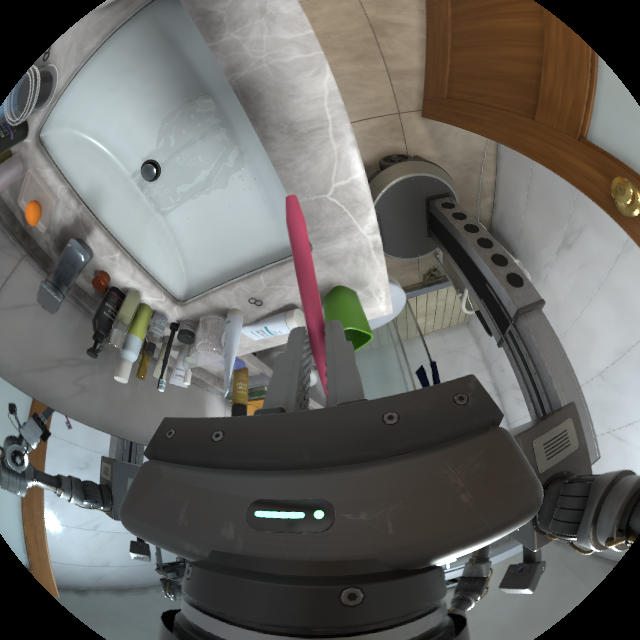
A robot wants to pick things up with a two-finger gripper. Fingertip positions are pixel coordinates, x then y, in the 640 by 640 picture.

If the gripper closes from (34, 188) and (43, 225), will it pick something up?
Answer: Yes

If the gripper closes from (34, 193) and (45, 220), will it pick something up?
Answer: Yes

